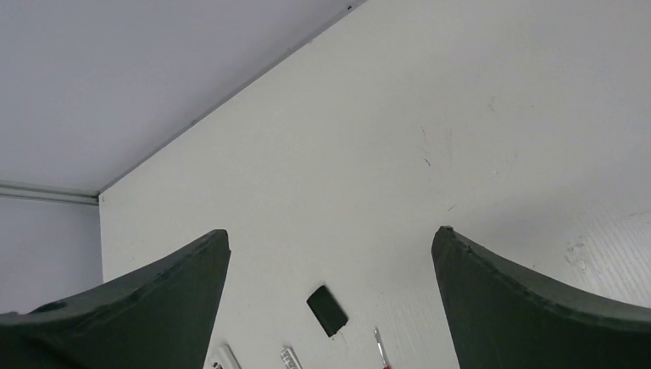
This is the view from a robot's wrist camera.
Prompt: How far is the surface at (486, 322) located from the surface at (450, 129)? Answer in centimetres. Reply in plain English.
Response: The distance from the surface at (486, 322) to the surface at (450, 129) is 40.2 centimetres.

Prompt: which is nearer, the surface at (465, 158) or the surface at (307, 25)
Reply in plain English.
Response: In the depth comparison of the surface at (465, 158) and the surface at (307, 25), the closer one is the surface at (465, 158).

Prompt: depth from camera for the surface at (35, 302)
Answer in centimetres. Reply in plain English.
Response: The range from the camera to the surface at (35, 302) is 76.5 centimetres.

